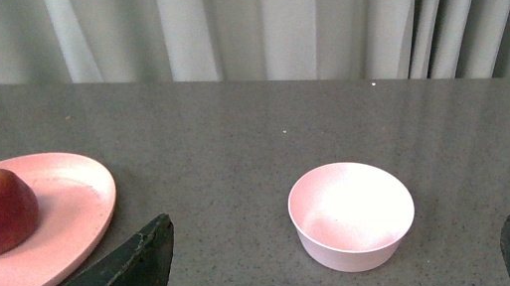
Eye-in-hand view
Camera distance of the apple at <11, 201>?
Answer:
About 38.6 centimetres.
Does the bowl at <351, 212> fit in 27 centimetres of space side to side? Yes or no?
Answer:
yes
